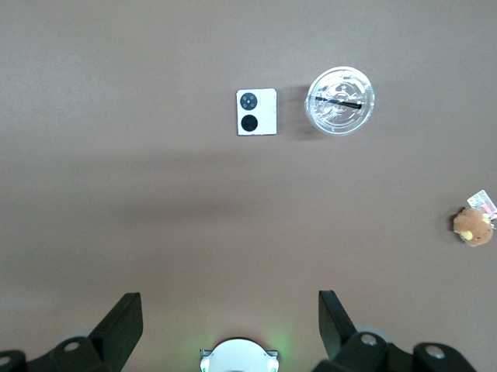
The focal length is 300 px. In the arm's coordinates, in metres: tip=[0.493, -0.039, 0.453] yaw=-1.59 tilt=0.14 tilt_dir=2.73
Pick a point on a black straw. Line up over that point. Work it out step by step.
Black straw: pixel (340, 102)
Spot straight below the gripper: (254, 161)
Gap right in the image ≈ 0.129 m
Gap up in the image ≈ 0.109 m
Image right, in the arm's axes = (cos(yaw), sin(yaw)) = (cos(-1.59), sin(-1.59)) = (-0.019, -1.000)
Image up, in the arm's axes = (-sin(yaw), cos(yaw)) = (1.000, -0.019)
Move = gap right * image right + gap up * image up = 0.129 * (-0.019, -1.000) + 0.109 * (1.000, -0.019) = (0.107, -0.131) m
Target = tip + move = (0.493, -0.039) + (0.107, -0.131) = (0.600, -0.170) m
Length of the move = sqrt(0.107^2 + (-0.131)^2) = 0.169 m
Lined up before the move (within 0.02 m)? 0.169 >= 0.02, so no
